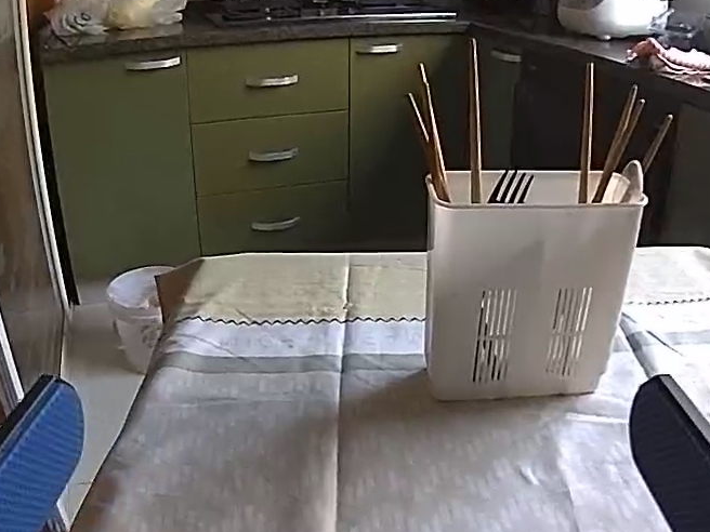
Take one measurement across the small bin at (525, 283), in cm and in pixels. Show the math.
Actual span ≈ 15.5 cm
Edges: (531, 184), (541, 394)
Apparent span = √((541 − 531)² + (394 − 184)²) = 210 px
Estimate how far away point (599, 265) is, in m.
0.424
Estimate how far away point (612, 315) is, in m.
0.441
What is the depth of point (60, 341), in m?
1.595
